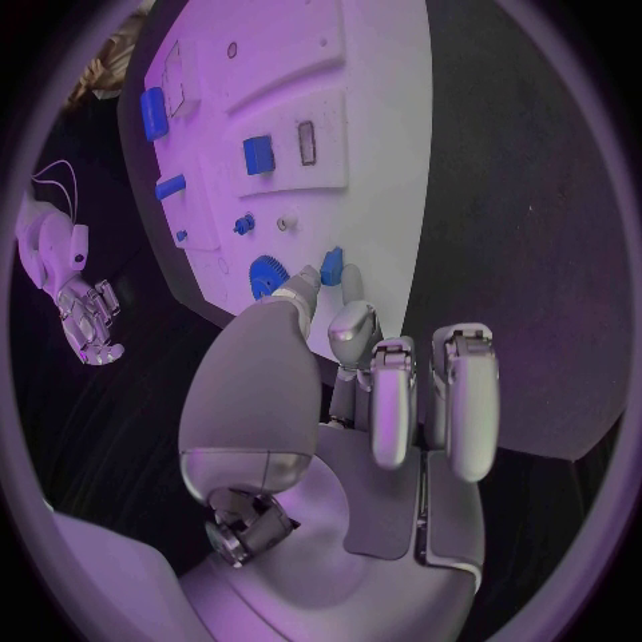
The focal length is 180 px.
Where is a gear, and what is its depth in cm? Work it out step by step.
Pixel: (268, 277)
Edge pixels: (250, 287), (279, 263)
Size in the image = √((279 - 250)² + (287 - 263)²) = 38 px
Physical size ≈ 4.2 cm
Distance = focal length × physical size / size in the image = 180 × 4.2 / 38 = 19.9 cm
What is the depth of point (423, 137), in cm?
8.0
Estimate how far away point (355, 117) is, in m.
0.09
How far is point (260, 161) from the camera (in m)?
0.11
